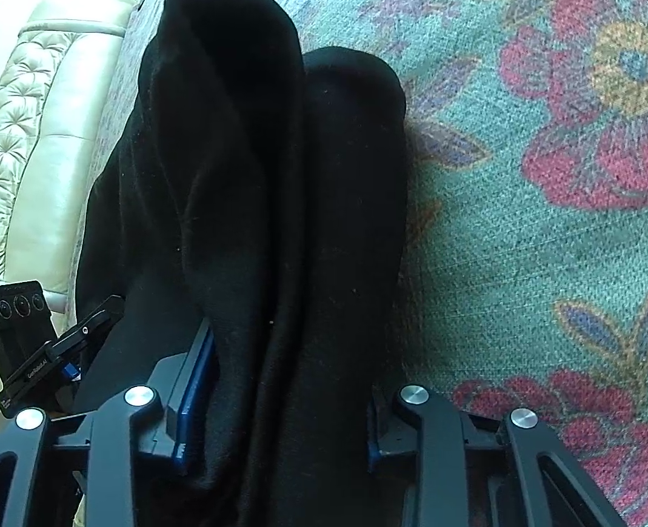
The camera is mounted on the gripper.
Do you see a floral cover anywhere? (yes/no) Yes.
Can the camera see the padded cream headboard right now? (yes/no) Yes.
